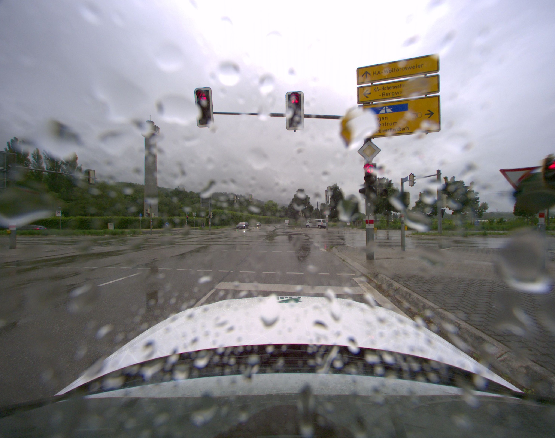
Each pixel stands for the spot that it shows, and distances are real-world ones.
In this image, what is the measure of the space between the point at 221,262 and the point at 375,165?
21.7 ft

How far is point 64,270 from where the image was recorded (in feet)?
22.3

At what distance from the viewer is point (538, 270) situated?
6.06 m

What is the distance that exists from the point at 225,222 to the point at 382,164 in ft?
154

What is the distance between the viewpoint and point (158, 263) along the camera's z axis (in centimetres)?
764

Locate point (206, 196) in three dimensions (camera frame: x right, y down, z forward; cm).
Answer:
(-1412, -408, 3926)

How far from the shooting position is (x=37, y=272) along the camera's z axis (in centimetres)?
659

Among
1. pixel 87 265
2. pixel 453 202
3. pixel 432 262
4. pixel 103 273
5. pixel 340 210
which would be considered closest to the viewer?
pixel 103 273

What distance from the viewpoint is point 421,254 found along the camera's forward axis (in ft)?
28.4

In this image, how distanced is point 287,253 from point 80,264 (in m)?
8.09

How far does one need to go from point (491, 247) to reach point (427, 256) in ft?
14.2

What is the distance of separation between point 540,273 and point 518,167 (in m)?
3.30

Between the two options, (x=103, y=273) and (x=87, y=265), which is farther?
(x=87, y=265)

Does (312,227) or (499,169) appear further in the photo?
(312,227)

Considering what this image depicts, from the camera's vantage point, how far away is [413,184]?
22.5 m

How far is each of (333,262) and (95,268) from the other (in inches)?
324

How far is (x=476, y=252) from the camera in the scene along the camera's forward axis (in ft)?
29.7

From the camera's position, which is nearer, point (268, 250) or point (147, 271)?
point (147, 271)

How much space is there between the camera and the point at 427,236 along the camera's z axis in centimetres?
1685

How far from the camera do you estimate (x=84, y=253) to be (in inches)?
434

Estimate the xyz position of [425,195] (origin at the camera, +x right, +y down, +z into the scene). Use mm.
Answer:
(35009, -5331, 50423)

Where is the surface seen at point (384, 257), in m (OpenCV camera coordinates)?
(3.87, 1.49, 7.83)

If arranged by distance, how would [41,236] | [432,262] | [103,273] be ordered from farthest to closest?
[41,236] → [432,262] → [103,273]
